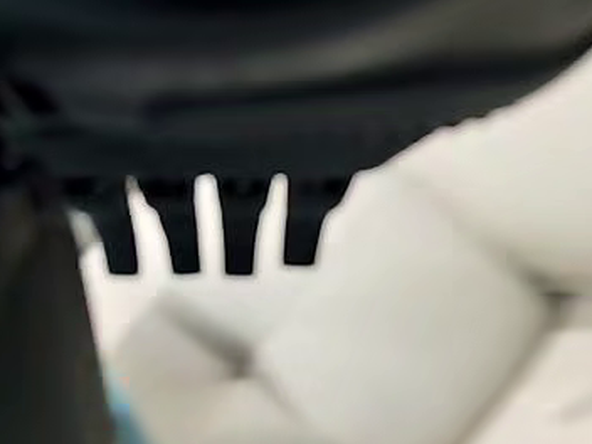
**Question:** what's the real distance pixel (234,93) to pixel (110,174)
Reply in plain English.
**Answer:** The 3D distance between pixel (234,93) and pixel (110,174) comes to 1.0 inches.

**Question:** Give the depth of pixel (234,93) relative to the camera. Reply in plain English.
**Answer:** Measured from the camera, pixel (234,93) is 2.4 inches away.

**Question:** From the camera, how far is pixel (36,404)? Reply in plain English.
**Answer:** The distance between the camera and pixel (36,404) comes out to 2.6 inches.

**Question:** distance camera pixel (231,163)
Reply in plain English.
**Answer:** The distance between the lens and pixel (231,163) is 3.0 inches.

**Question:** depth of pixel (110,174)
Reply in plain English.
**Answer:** From the viewpoint of this photo, pixel (110,174) is 2.9 inches away.

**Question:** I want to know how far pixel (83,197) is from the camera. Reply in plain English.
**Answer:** Along the camera's viewing axis, pixel (83,197) is 3.1 inches out.

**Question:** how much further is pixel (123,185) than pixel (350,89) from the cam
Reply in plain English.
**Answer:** The depth offset of pixel (123,185) relative to pixel (350,89) is 0.8 inches.

